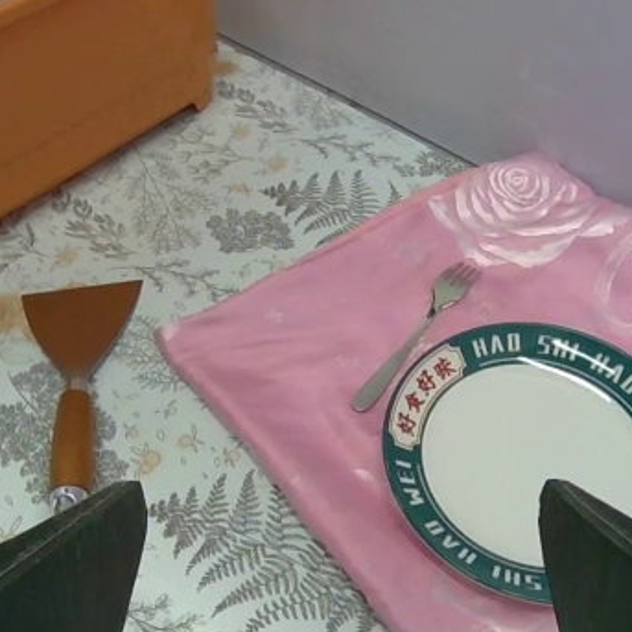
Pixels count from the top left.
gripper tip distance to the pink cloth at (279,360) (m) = 0.36
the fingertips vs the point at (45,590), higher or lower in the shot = higher
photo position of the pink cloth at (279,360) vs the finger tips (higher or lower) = higher
